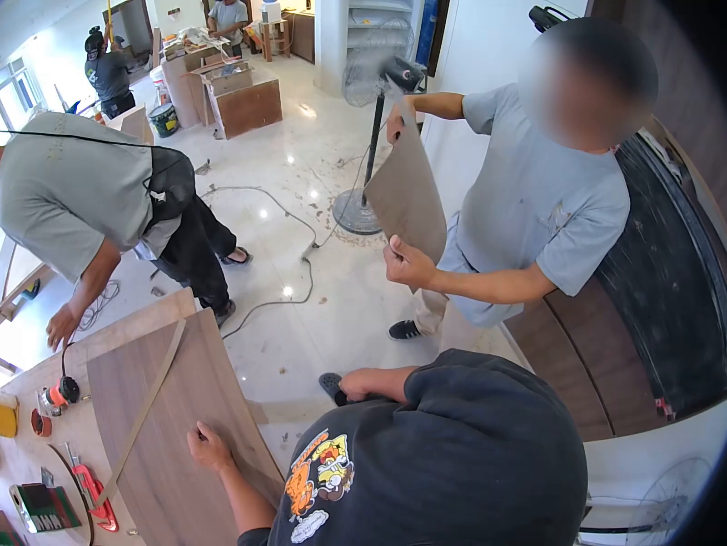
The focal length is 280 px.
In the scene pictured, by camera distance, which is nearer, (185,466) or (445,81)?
(185,466)

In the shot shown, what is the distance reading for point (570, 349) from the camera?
3.616 feet

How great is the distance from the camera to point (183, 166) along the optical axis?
65.1 cm

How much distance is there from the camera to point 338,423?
0.381m

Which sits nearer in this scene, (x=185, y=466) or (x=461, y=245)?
(x=185, y=466)

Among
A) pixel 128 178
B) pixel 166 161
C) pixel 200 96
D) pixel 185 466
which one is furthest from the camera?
pixel 200 96

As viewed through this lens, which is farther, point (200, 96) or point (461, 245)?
point (200, 96)

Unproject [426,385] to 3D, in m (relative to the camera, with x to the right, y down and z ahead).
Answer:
(0.095, 0.162, 0.380)

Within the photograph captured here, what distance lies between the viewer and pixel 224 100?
6.384 feet

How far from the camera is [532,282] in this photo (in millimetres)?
483

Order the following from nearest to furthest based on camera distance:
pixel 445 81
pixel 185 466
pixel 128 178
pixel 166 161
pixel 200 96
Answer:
1. pixel 185 466
2. pixel 128 178
3. pixel 166 161
4. pixel 445 81
5. pixel 200 96

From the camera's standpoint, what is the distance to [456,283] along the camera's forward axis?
489mm

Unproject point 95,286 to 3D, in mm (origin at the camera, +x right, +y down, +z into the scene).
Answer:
(-591, 30, 407)

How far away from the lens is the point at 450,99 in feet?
2.166

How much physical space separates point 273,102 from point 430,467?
2957mm

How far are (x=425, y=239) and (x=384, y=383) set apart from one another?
29.9 centimetres

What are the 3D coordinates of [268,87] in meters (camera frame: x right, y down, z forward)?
(-0.841, -1.760, 2.101)

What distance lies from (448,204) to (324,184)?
106.3 cm

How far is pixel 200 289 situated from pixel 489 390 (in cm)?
113.1

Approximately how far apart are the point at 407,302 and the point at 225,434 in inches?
52.06

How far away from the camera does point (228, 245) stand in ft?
4.279

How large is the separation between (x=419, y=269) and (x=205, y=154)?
2493 mm

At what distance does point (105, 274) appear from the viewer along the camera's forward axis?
0.413 metres
